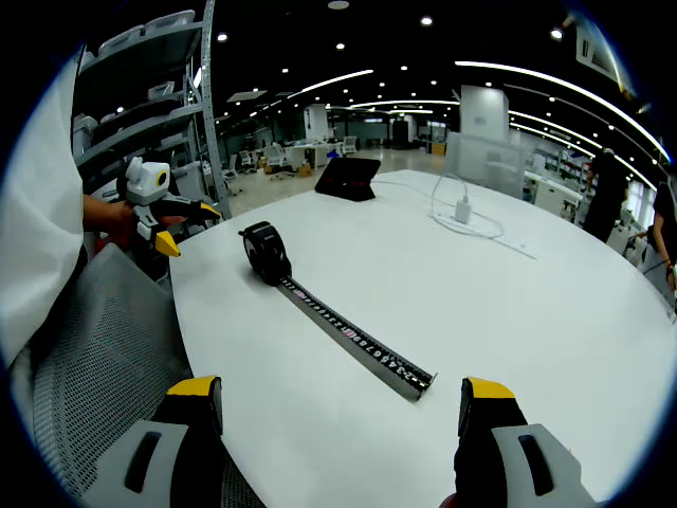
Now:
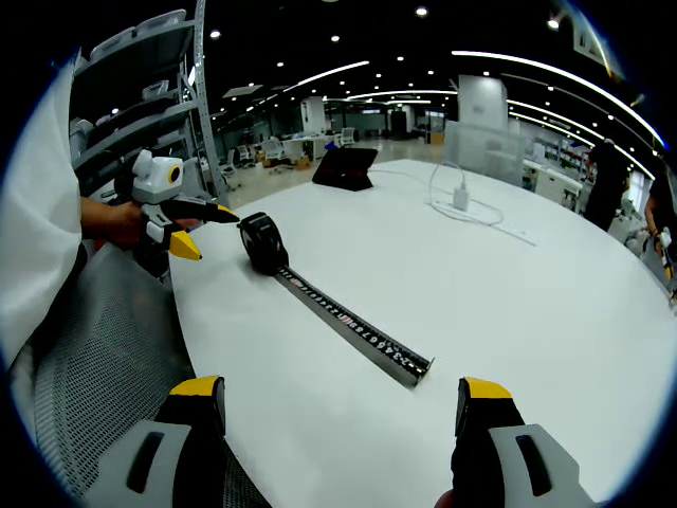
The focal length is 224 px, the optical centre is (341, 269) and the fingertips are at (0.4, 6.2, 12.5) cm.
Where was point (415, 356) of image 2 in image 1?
[418, 371]
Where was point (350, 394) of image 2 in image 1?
[350, 404]
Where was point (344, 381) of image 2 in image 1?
[347, 393]
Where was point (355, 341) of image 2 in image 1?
[358, 354]
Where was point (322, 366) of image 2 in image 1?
[324, 378]
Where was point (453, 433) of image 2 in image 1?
[456, 435]
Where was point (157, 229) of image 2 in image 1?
[145, 229]
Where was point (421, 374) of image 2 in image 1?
[424, 388]
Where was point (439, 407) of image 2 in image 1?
[440, 420]
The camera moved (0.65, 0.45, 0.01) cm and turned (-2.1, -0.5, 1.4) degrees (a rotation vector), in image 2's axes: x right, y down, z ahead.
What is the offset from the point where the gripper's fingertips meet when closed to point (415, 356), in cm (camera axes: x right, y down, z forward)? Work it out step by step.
Match in image 1: (418, 371)
Lens distortion: too large to triangulate
Estimated depth: about 18.5 cm
Right of the camera: about 6.7 cm
Down from the camera: about 7.9 cm
Offset = (right, down, depth) - fingertips = (6.7, 7.9, 18.5) - (0.4, 6.2, 12.5) = (6.3, 1.7, 6.0) cm
Would closing now pinch that exact spot? no
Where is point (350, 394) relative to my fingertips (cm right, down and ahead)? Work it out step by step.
Match in image 1: (350, 404)
Lens distortion: too large to triangulate
Estimated depth: about 17.3 cm
Right of the camera: about 0.8 cm
Down from the camera: about 10.8 cm
Offset = (right, down, depth) - fingertips = (0.8, 10.8, 17.3) - (0.4, 6.2, 12.5) = (0.4, 4.6, 4.8) cm
Would closing now pinch that exact spot? no
